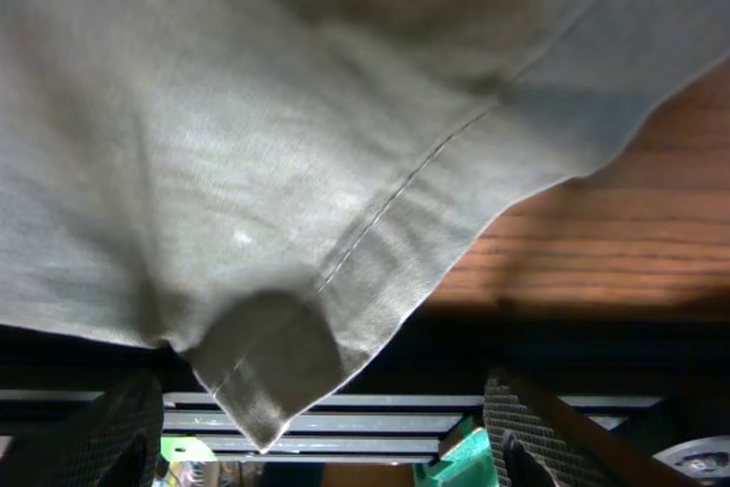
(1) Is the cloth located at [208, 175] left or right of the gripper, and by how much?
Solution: Left: 18 mm
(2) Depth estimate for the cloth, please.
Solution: About 70 mm
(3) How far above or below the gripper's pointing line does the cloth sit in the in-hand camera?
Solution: Up: 52 mm
